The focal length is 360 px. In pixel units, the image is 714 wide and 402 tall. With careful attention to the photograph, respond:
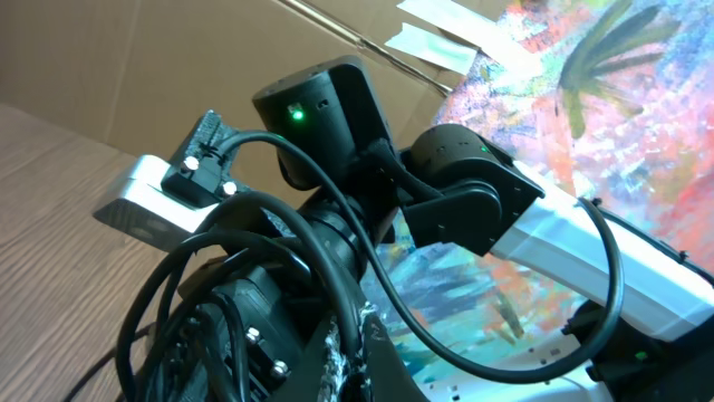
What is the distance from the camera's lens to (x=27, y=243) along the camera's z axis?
19.96 inches

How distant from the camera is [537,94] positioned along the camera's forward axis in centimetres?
78.9

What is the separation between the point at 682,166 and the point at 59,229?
4.316 ft

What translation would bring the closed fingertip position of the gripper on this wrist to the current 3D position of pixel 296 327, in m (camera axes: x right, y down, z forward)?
(-0.027, 0.024, 0.070)

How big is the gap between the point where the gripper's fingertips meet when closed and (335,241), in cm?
10.3

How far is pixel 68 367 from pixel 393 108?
670 millimetres

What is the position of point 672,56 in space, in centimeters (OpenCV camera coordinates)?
(66.6, -30.7, 76.1)

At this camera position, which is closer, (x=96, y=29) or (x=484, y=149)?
(x=484, y=149)

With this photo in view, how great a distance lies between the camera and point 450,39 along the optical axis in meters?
0.713

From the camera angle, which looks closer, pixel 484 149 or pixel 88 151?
pixel 484 149

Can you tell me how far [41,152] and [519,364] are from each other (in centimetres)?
83.5

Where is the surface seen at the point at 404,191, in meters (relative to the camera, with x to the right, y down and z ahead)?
(0.027, -0.006, 0.215)

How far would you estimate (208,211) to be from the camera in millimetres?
154

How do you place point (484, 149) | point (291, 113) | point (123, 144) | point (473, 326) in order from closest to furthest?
point (291, 113)
point (484, 149)
point (123, 144)
point (473, 326)

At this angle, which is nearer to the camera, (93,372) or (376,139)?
(376,139)

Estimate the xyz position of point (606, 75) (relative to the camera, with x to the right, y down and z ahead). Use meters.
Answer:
(0.536, -0.272, 0.776)

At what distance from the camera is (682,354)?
0.268m

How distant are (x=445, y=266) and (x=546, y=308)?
1.304 ft

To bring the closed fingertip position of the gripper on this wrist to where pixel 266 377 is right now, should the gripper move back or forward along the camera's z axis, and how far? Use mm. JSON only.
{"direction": "forward", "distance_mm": 57}

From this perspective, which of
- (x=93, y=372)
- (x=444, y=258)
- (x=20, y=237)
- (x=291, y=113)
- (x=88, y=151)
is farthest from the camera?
(x=444, y=258)

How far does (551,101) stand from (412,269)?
1.786 feet

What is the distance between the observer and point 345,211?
21.1 cm

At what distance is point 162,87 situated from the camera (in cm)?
71.7

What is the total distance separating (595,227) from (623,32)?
72.6 centimetres

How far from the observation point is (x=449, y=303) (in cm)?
109.2

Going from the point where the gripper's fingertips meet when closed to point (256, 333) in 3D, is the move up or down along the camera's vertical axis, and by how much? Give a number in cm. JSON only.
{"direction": "down", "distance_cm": 2.0}

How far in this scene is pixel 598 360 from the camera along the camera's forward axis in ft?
1.010
